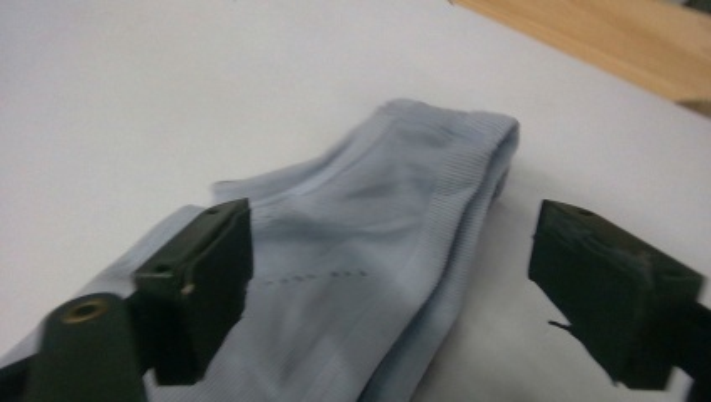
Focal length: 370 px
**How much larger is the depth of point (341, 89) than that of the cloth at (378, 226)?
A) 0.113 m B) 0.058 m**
B

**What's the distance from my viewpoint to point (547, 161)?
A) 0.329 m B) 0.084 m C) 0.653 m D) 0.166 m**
D

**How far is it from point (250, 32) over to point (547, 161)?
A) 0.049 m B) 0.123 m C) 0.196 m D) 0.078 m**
C

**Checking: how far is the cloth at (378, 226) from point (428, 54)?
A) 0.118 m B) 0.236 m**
A

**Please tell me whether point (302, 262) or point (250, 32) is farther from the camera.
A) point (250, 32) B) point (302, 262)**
A

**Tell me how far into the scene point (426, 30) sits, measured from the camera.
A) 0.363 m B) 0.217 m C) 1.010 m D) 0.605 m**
B

